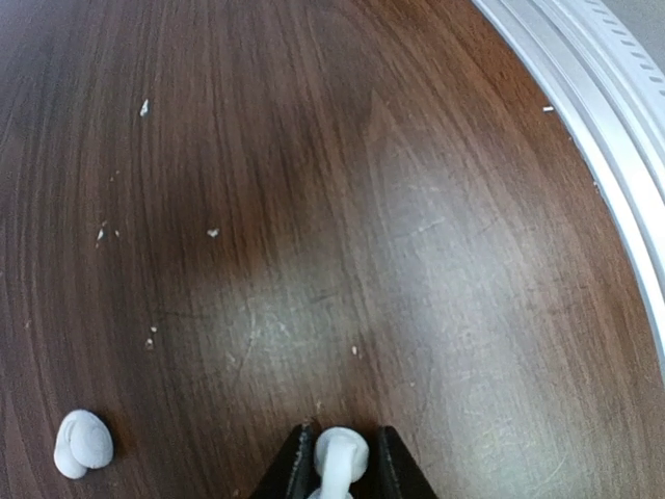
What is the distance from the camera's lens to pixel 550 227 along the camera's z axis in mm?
116

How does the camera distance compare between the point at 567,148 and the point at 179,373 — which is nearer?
the point at 179,373

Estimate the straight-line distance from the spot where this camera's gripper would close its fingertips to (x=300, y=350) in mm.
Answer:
31

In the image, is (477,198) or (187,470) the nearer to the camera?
(187,470)

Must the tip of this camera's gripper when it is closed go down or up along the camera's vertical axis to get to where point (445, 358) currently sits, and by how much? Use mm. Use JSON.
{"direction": "up", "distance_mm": 22}

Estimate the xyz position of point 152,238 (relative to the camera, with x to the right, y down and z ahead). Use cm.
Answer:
(-6.9, -0.8, 11.4)

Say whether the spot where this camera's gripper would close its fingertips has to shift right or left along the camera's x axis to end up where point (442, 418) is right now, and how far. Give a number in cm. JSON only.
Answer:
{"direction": "right", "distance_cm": 3.0}

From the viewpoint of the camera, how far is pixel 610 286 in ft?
0.360

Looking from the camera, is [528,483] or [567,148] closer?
[528,483]

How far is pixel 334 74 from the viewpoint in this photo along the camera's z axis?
0.444 ft

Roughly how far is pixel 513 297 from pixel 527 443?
0.051 meters

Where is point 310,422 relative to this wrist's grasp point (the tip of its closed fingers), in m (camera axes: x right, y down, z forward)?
(-0.011, -0.004, 0.005)

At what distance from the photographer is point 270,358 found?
103mm

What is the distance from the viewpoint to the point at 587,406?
9.7 centimetres

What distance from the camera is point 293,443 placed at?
0.082 m

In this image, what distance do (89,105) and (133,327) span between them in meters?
0.120

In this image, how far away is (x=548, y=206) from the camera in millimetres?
119

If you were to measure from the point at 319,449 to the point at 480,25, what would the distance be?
20.6 centimetres

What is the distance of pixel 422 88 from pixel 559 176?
68mm

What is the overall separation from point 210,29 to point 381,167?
123 mm

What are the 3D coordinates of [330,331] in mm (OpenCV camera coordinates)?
(-3, 22, 106)

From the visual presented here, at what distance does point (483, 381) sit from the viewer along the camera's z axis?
101mm

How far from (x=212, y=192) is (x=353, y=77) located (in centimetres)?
7.6

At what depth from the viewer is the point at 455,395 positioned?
0.100 metres

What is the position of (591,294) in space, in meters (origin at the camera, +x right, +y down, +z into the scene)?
(0.095, 0.013, 0.109)
